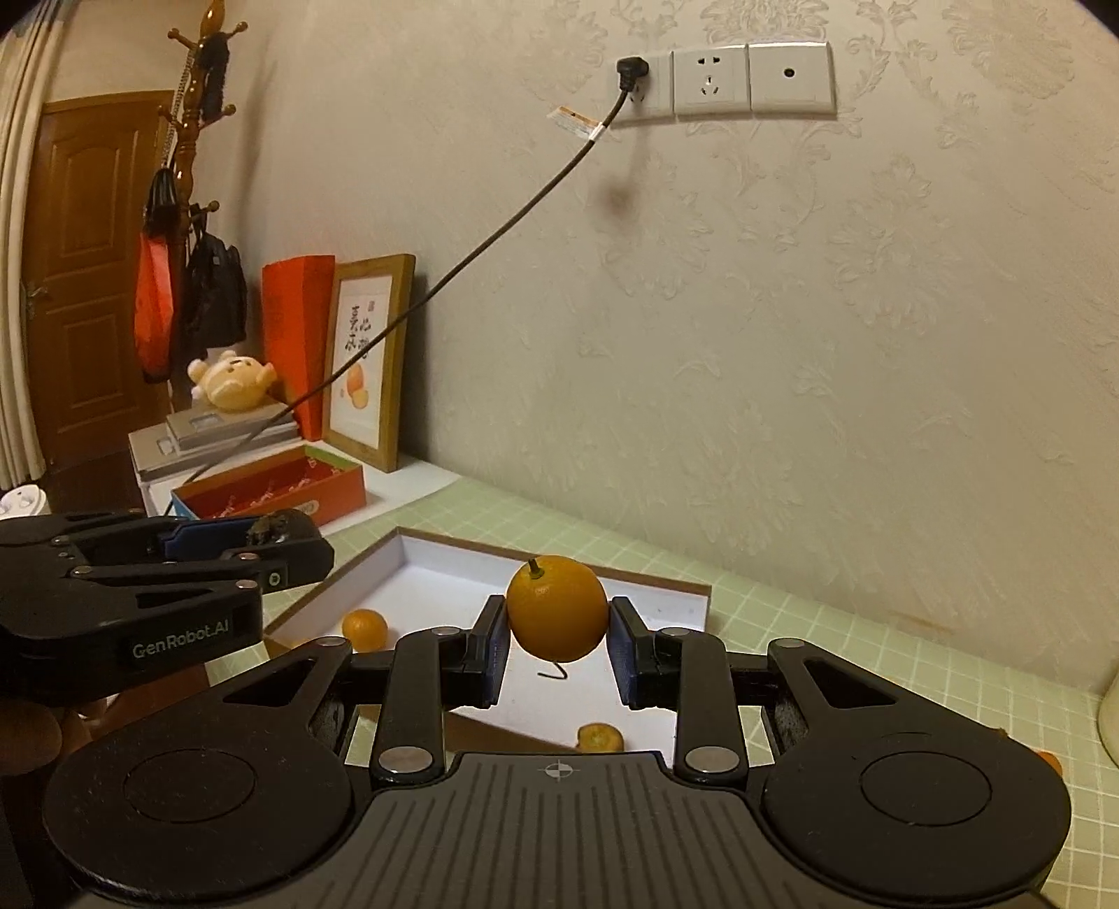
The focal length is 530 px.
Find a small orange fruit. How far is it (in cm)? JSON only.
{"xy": [557, 607], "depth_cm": 12.7}
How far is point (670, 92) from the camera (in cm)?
43.7
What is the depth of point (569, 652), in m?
0.13
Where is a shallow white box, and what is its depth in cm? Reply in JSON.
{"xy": [421, 579], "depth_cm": 52.8}
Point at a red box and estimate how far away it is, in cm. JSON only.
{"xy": [223, 496], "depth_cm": 65.1}
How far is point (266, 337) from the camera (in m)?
0.99
